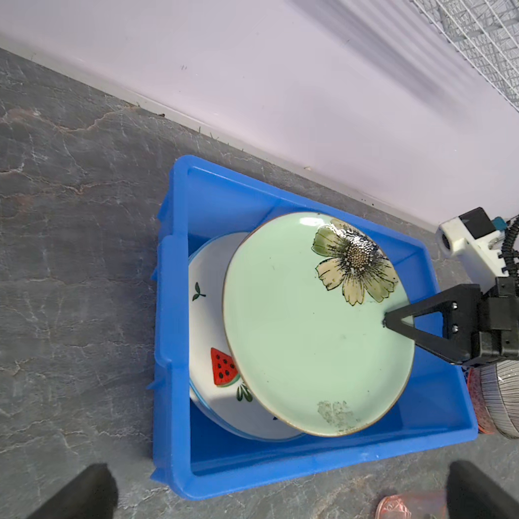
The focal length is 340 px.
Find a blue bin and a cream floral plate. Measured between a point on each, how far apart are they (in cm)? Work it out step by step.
Blue bin: pixel (259, 464), depth ≈ 23.3 cm
Cream floral plate: pixel (312, 282), depth ≈ 33.6 cm
Gap across the image ≈ 13.1 cm
Depth gap = 33.6 − 23.3 = 10.3 cm
Total distance = √(gap across the image² + depth gap²) = √(13.1² + 10.3²) = 16.7 cm
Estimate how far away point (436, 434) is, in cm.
35.3
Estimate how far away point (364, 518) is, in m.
0.382
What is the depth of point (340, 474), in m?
0.385
